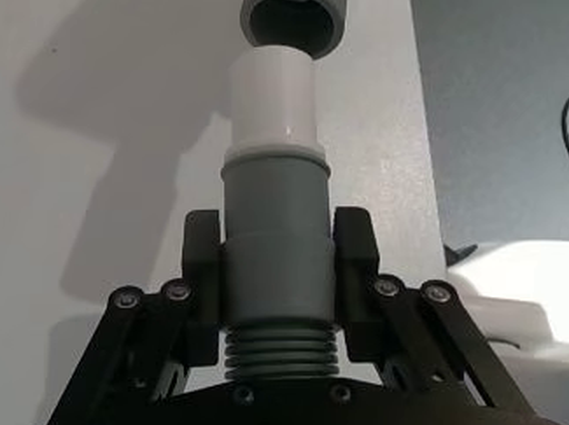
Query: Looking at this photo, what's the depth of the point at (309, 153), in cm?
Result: The depth is 15.8 centimeters.
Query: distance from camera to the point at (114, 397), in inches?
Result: Maybe 4.9 inches.
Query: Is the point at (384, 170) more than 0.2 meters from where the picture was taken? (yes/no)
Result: yes
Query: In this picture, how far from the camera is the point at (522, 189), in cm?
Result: I'd estimate 110.9 centimeters.
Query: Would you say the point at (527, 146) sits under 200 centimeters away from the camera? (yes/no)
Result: yes
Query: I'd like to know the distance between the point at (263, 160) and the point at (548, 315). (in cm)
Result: Around 71.1 centimeters.
